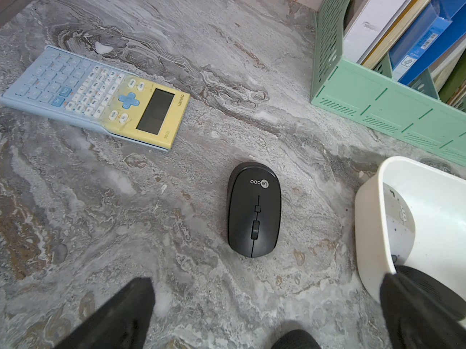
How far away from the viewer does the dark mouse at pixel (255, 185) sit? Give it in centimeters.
25.4 cm
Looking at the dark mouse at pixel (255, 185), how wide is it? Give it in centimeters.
5.5 cm
